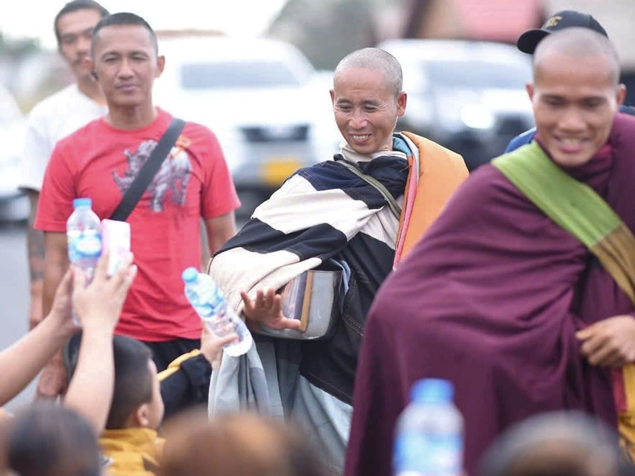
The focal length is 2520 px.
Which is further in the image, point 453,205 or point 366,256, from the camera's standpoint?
point 366,256

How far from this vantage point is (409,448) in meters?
4.89

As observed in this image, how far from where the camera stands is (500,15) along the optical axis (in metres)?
72.8

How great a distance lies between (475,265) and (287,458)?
1857 mm

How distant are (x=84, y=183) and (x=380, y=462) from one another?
132 inches

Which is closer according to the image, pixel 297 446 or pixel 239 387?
pixel 297 446

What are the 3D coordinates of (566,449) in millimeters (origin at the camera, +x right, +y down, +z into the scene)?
(462, 394, 4695)

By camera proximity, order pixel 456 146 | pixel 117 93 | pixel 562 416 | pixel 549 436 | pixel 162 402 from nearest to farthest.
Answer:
pixel 549 436
pixel 562 416
pixel 162 402
pixel 117 93
pixel 456 146

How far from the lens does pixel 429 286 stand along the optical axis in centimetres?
676

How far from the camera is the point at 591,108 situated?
665 cm

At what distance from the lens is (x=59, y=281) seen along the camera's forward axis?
10325 millimetres

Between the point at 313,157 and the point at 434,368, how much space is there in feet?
74.8

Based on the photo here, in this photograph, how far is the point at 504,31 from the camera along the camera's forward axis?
7188 centimetres

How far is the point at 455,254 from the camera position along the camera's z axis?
676 cm

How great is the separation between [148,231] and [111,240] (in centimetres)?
286

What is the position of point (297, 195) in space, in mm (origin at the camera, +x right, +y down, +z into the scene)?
(-69, -150, 8838)

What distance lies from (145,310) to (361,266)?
5.39 feet

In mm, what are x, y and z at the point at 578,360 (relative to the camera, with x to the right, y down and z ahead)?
(688, 324, 6661)

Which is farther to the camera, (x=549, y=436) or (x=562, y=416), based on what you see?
(x=562, y=416)

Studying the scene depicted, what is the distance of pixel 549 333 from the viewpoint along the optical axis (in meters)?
6.57

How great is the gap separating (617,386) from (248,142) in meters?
22.6

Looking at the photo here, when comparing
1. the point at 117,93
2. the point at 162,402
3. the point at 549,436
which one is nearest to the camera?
the point at 549,436

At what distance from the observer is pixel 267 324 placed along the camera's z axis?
8.59 meters
